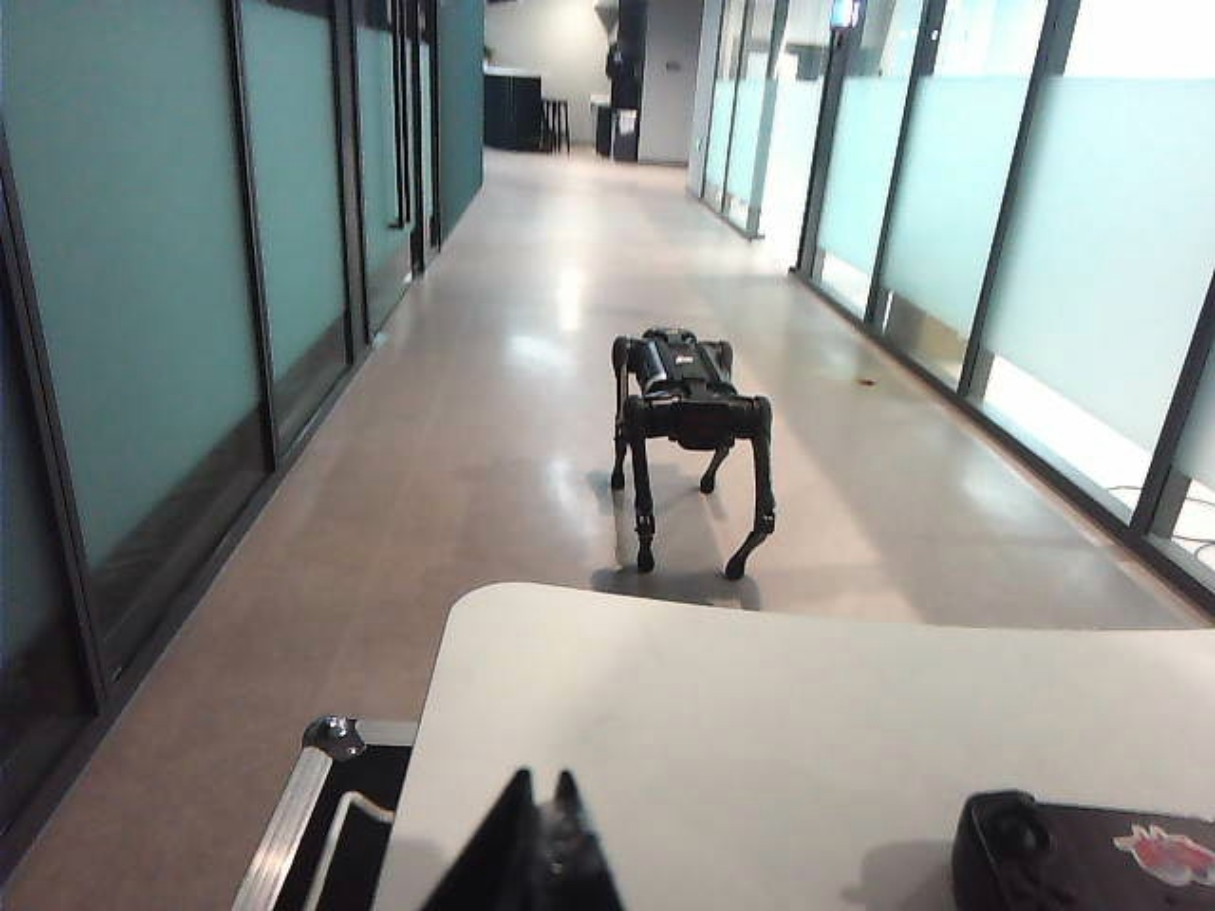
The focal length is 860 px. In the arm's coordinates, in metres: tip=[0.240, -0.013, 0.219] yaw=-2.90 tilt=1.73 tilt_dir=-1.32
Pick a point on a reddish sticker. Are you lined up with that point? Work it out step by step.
Reddish sticker: at (1174, 858)
Going straight down, the gripper lands: below the picture
Gap right in the picture ≈ 0.273 m
Gap up in the picture ≈ 0.243 m
Picture right, in the arm's axes = (cos(yaw), sin(yaw)) = (cos(-2.90), sin(-2.90)) = (-0.971, -0.239)
Picture up, in the arm's axes = (-sin(yaw), cos(yaw)) = (0.239, -0.971)
Move = gap right × picture right + gap up × picture up = 0.273 × (-0.971, -0.239) + 0.243 × (0.239, -0.971) = (-0.207, -0.301) m
Goal = tip + move = (0.240, -0.013) + (-0.207, -0.301) = (0.033, -0.314) m
Length of the move = √((-0.207)² + (-0.301)²) = 0.365 m
Lined up (within 0.02 m)? 0.365 ≥ 0.02, so no
